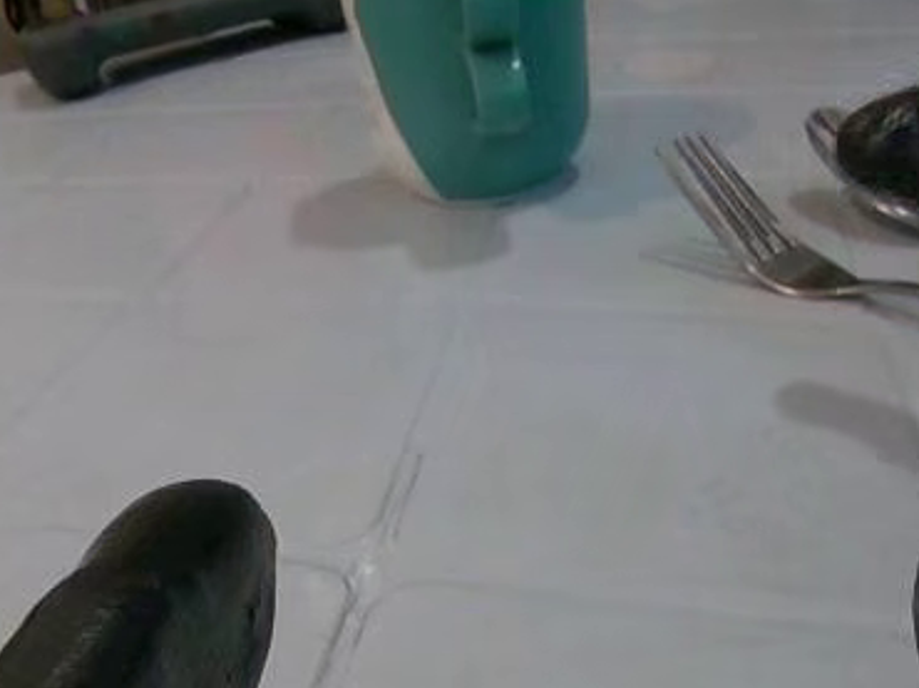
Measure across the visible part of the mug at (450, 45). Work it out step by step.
Physical size ~ 7.2 cm
Edge pixels: (359, 49), (588, 40)
Apparent size = sqrt((588 - 359)**2 + (49 - 40)**2) = 229 px
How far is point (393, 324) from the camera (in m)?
0.27
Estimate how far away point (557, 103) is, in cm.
31.8
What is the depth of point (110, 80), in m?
0.56
